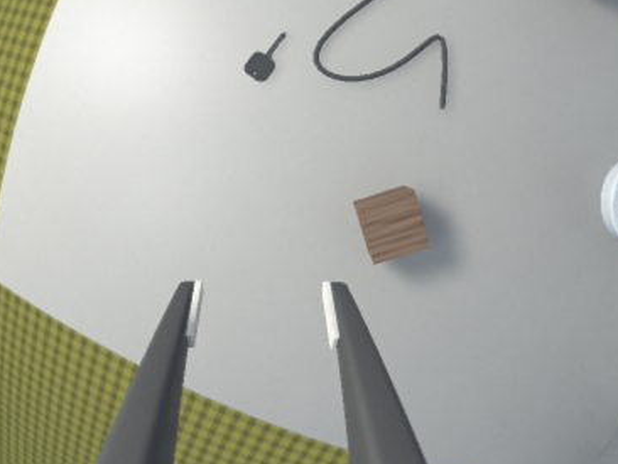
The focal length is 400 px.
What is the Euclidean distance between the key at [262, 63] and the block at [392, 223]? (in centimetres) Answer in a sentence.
My estimate is 19.2 centimetres.

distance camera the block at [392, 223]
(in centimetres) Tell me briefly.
Depth: 33.5 centimetres.

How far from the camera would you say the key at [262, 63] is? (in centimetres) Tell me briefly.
Looks like 36.0 centimetres.

